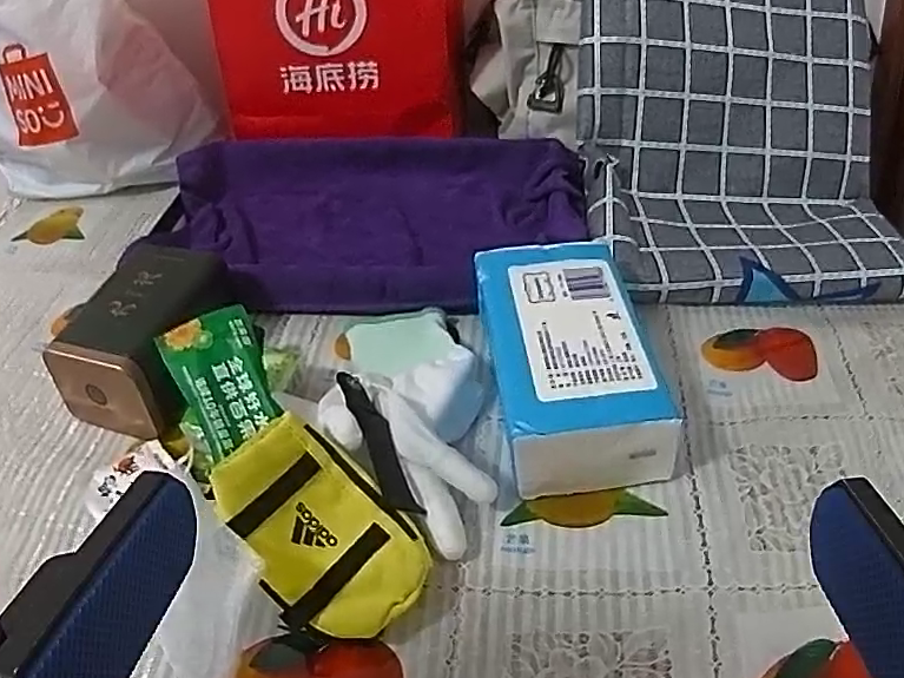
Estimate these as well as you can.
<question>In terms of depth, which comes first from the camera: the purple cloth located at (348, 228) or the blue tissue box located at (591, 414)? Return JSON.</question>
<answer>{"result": "blue tissue box"}</answer>
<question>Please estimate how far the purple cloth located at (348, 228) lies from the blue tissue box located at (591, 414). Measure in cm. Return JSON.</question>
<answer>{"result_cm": 31.4}</answer>
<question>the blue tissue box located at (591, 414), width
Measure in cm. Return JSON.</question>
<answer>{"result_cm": 8.6}</answer>
